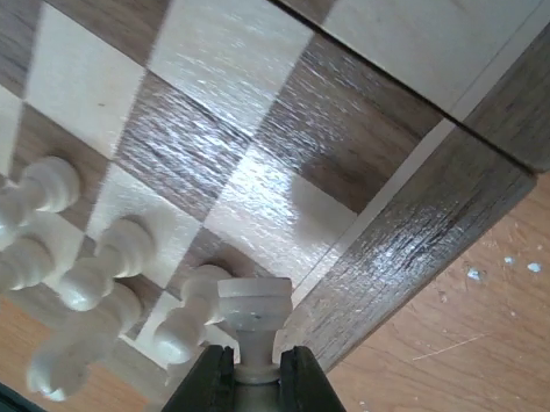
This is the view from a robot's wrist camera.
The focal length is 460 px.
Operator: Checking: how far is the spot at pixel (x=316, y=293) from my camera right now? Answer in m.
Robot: 0.122 meters
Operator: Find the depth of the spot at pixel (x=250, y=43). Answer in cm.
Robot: 9.8 centimeters
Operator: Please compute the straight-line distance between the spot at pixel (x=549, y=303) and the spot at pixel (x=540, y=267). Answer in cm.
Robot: 1.2 centimeters
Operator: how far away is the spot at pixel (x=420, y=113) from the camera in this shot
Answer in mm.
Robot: 94 millimeters
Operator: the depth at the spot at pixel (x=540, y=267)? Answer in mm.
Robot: 127 millimeters
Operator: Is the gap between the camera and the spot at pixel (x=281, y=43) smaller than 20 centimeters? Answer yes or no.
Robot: yes
